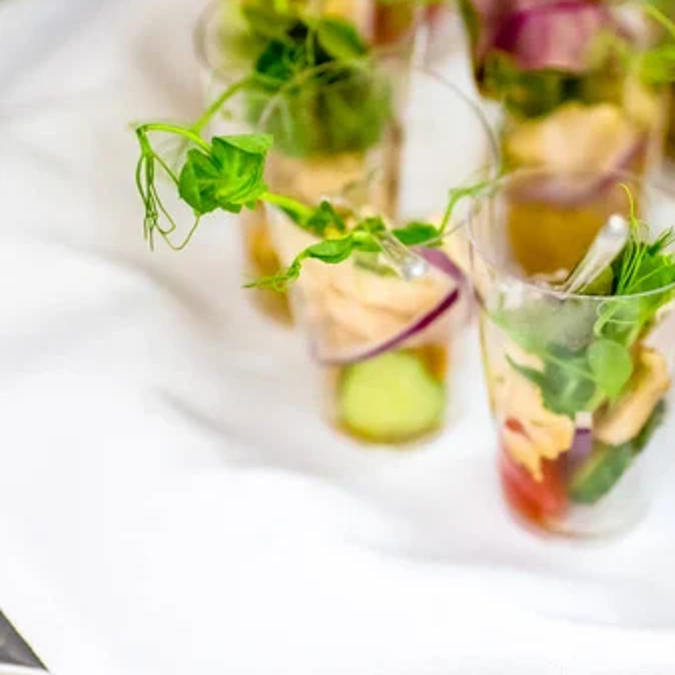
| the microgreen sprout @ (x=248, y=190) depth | 19 inches |
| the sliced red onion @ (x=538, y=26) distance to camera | 23 inches |
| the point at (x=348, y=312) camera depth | 22 inches |
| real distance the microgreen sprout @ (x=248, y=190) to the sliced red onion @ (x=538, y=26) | 6 inches |
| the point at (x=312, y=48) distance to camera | 22 inches |
